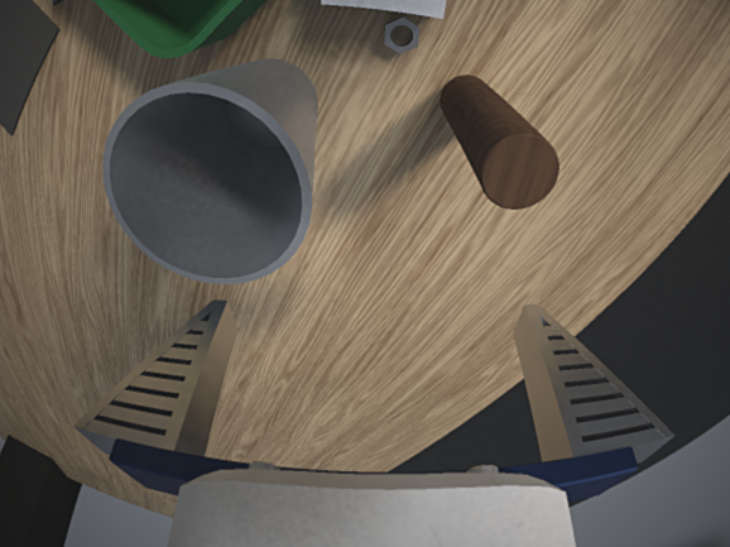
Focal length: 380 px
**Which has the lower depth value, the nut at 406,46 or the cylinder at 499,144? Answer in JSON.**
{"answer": "cylinder"}

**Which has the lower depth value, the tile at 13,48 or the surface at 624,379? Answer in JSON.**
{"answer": "tile at 13,48"}

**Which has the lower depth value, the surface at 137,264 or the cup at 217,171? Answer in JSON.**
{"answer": "cup at 217,171"}

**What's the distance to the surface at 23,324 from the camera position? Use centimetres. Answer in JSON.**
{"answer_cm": 33}

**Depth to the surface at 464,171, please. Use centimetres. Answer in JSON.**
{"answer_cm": 21}

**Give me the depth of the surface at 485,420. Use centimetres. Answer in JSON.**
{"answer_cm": 195}

